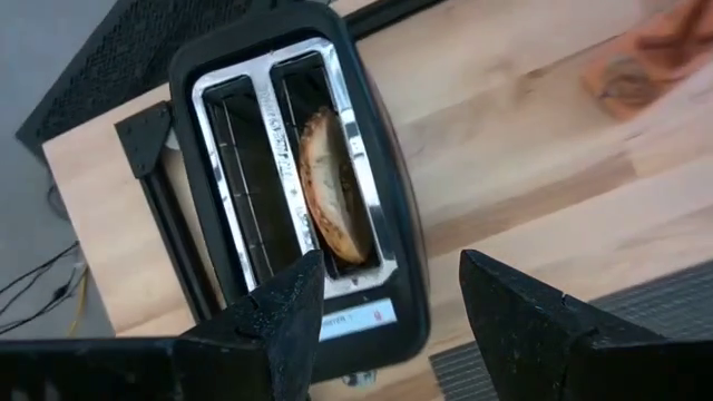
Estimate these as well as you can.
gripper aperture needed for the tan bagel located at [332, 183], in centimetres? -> About 2.9 centimetres, judging by the image.
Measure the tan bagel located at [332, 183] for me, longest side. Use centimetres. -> Roughly 8.7 centimetres at its longest.
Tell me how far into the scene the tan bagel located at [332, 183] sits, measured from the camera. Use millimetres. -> Roughly 196 millimetres from the viewpoint.
